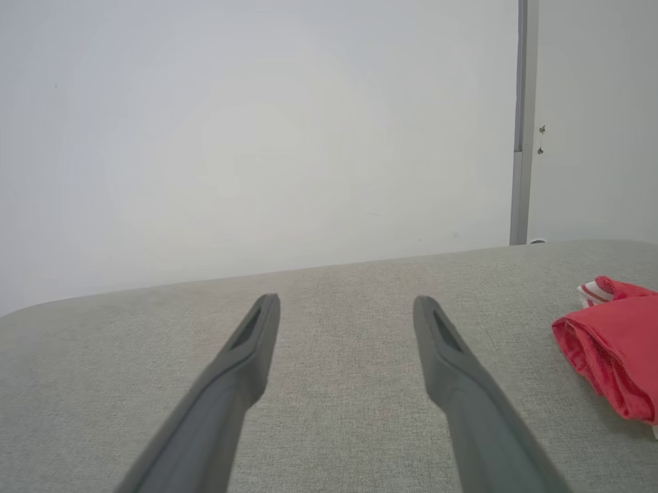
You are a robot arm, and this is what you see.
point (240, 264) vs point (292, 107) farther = point (240, 264)
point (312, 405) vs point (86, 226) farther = point (86, 226)
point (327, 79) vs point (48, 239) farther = point (48, 239)
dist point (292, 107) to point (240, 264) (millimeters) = 325
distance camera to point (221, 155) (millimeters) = 638
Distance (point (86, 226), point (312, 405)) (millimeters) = 715
